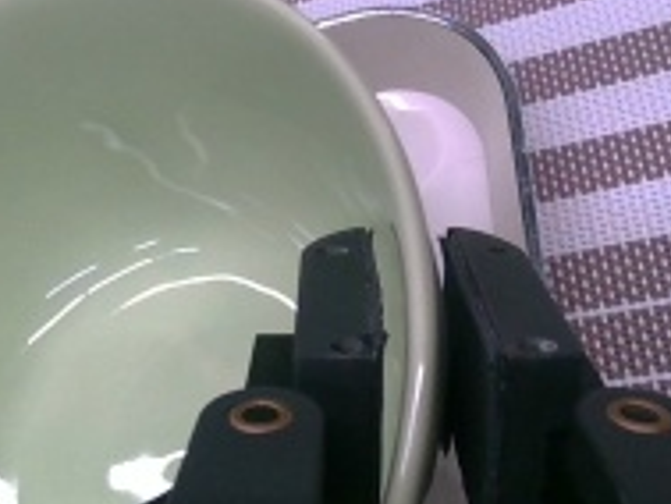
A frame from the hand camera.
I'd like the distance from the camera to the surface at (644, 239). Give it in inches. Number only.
5.3

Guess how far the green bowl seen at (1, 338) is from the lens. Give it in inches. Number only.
6.1

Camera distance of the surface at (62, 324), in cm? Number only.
16.0

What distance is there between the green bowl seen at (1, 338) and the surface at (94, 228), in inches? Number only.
1.2

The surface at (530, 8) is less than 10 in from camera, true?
Yes

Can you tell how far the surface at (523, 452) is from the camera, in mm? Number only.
72

